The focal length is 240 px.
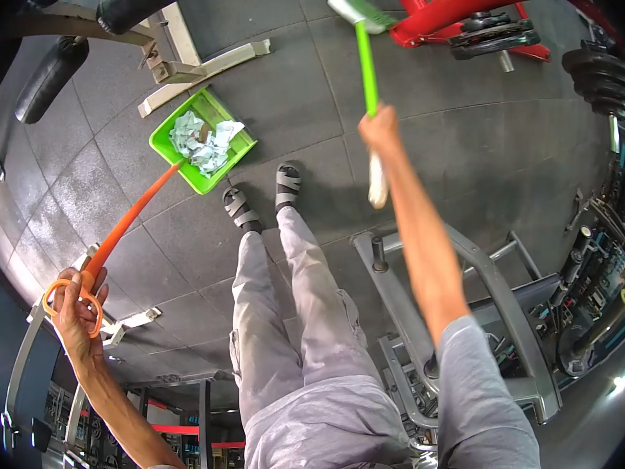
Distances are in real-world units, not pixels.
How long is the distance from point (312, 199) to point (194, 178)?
1.639 feet

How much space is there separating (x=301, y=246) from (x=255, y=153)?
1.449 ft

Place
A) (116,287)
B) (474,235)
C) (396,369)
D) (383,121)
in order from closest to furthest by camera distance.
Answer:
(383,121) → (116,287) → (474,235) → (396,369)

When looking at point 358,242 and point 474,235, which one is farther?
point 474,235

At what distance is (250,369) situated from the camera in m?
0.474

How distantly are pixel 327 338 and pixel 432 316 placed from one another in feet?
0.891

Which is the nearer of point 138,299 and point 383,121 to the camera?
point 383,121

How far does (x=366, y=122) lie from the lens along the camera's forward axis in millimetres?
404

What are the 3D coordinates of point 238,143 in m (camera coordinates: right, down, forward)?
(-0.287, -0.353, 0.861)

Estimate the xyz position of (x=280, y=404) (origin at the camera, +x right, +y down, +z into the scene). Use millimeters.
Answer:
(-62, 334, 388)

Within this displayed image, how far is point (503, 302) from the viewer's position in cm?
66.7

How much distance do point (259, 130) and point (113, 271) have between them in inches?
46.68

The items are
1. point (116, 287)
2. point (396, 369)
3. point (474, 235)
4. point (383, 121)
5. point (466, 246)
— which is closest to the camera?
point (383, 121)

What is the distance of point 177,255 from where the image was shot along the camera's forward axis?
107.8 centimetres

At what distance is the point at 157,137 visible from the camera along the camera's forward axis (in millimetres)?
666

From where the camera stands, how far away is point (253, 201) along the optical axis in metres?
1.051

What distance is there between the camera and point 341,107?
2.803 feet

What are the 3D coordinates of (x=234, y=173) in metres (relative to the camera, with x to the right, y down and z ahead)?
(-0.325, -0.257, 0.952)

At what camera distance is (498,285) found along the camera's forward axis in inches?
29.08

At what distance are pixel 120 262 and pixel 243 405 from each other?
1150 millimetres

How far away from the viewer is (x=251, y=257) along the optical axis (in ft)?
2.772

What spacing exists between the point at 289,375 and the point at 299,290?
0.232 meters

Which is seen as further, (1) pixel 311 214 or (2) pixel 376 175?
(1) pixel 311 214
